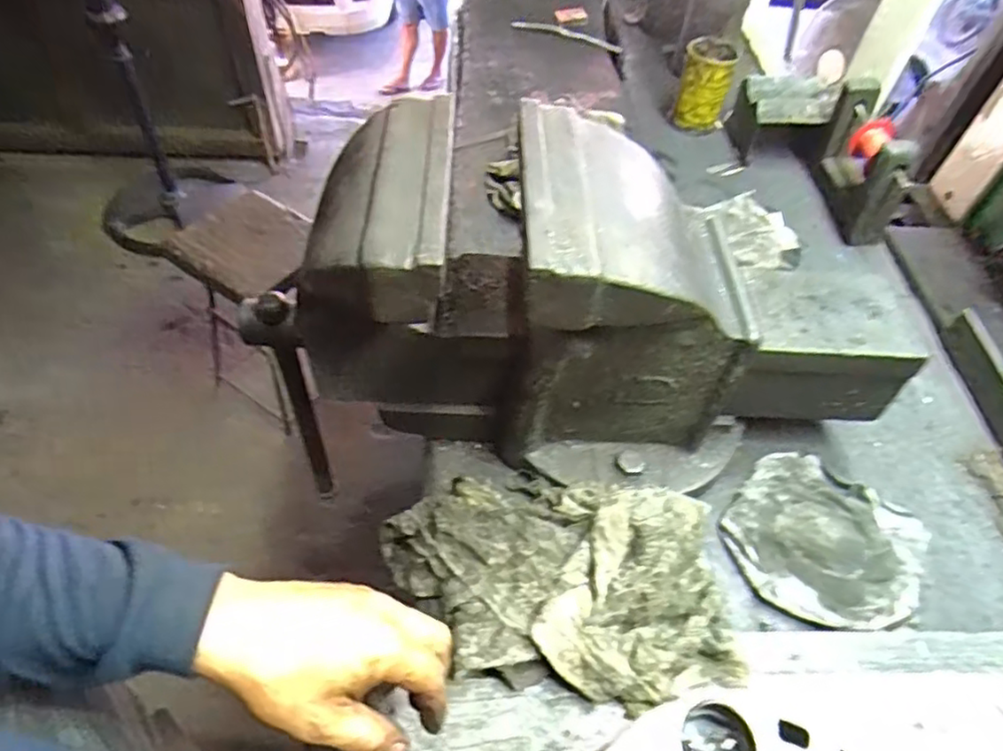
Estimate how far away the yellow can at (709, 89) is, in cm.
97.5
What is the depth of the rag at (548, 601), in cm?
50.3
